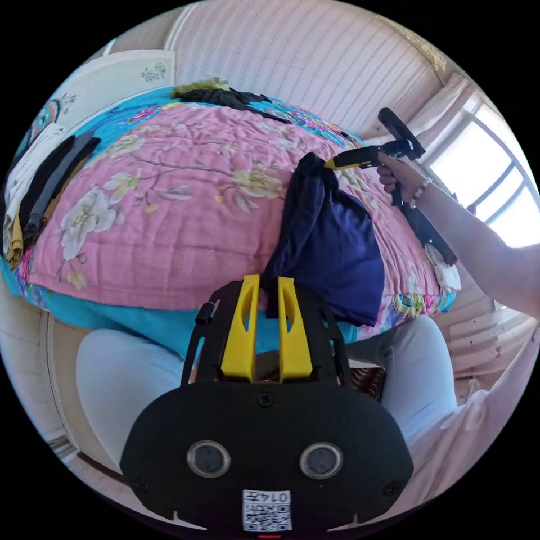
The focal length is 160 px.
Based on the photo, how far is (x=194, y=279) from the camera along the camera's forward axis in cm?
18.9

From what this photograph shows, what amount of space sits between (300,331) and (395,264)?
0.44m

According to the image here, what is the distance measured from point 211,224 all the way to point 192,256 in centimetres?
5.7

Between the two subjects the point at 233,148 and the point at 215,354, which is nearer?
the point at 215,354

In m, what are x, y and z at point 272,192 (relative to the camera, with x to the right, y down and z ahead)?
(0.000, -0.160, 0.282)

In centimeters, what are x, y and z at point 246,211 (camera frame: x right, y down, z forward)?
(-4.2, -10.3, 24.3)

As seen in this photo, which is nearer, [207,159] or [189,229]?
[189,229]

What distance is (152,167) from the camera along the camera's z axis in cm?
20.4

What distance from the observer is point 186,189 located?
21.8 cm

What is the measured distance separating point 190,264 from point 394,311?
1.596ft

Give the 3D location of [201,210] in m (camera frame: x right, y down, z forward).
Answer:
(-0.109, -0.099, 0.215)

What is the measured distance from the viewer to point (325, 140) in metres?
0.66

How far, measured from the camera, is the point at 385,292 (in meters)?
0.31

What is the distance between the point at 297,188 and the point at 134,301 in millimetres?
325

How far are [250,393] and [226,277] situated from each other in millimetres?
172

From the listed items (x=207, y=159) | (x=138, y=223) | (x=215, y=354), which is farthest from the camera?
(x=207, y=159)

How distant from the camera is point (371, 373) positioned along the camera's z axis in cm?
32.3

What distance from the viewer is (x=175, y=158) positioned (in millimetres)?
232

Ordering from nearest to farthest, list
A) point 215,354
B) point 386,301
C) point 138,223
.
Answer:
point 215,354 → point 138,223 → point 386,301

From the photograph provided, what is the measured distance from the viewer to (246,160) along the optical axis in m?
0.30

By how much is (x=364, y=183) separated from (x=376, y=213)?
21.2 centimetres

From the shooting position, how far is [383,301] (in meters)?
0.32

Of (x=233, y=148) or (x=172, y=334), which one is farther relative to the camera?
(x=233, y=148)
